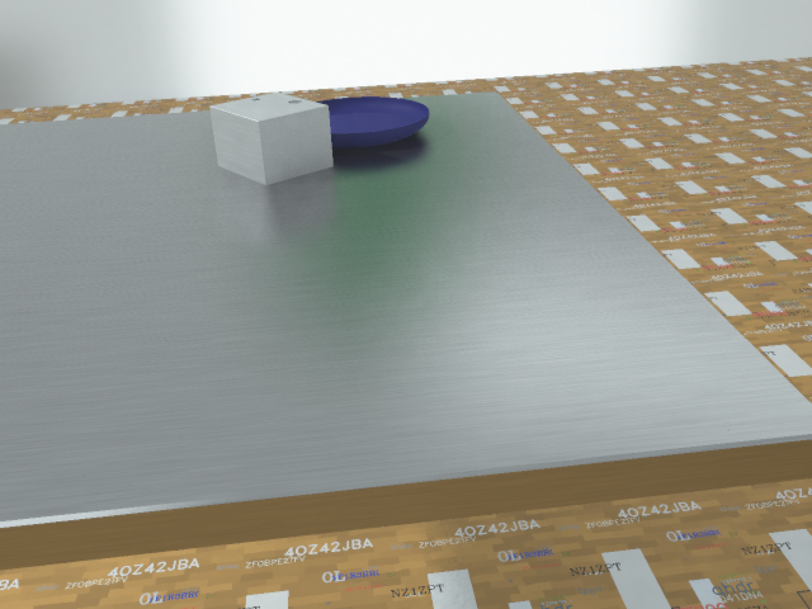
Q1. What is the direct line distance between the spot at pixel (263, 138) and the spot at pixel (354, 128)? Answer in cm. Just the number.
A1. 20.3

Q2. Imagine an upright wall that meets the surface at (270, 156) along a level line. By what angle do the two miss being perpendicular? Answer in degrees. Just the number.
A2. 90

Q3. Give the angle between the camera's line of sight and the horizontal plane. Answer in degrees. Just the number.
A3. 27

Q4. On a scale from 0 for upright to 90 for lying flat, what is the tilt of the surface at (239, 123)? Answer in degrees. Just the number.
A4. 1

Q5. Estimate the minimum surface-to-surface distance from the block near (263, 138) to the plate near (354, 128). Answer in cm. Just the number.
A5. 1.2

